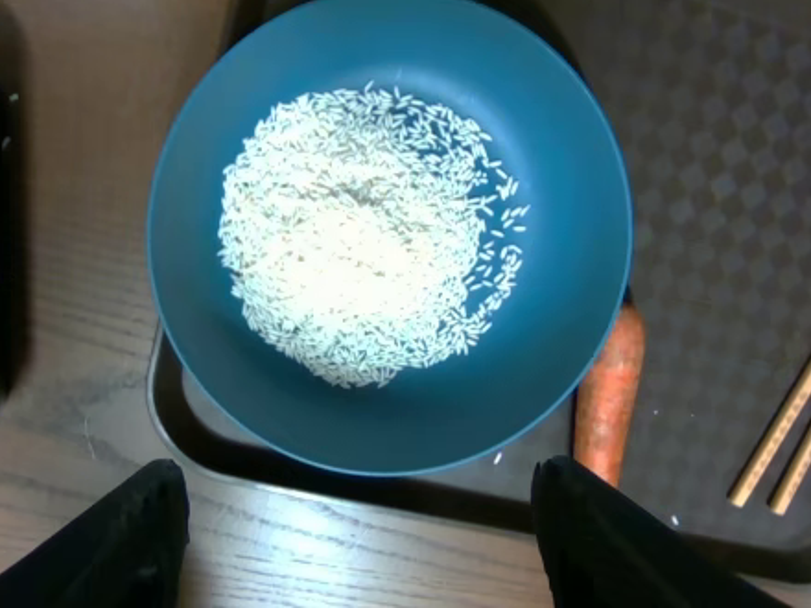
1. To approach the carrot, should a gripper at the image's centre head right or left in the picture?
right
2. Suppose a camera move to centre the carrot is too small. Which side of centre will the carrot still be on, right or left?
right
3. If you stood in front of the camera, facing it, which way, right or left, would you turn your head to look straight at the black tray at (769, 85)?
left
4. In photo terms, if a rope tied to the black tray at (769, 85) is pulled leftwards, does the black tray at (769, 85) move away from the centre or toward the centre?
toward the centre
